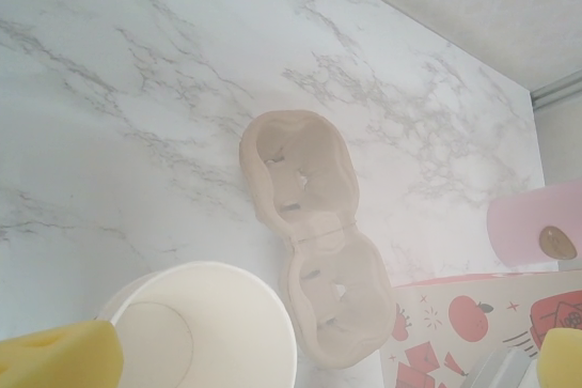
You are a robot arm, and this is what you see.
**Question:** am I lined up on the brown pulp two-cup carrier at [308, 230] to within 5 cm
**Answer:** No

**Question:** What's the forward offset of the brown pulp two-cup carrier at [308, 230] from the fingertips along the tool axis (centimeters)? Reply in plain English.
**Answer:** Looks like 22.1 cm.

